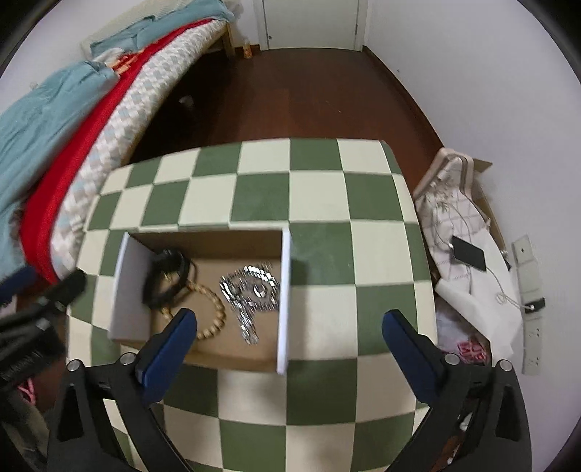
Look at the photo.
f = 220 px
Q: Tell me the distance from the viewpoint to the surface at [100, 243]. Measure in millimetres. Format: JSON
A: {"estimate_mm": 279}
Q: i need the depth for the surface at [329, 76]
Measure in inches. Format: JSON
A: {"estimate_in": 46.3}
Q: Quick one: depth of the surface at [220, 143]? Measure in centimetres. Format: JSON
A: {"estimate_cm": 94.4}
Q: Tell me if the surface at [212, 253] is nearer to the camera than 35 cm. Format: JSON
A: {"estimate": true}
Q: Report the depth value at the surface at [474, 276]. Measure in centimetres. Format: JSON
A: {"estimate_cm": 45.7}
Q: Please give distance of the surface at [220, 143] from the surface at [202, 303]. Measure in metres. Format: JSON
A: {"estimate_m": 0.921}
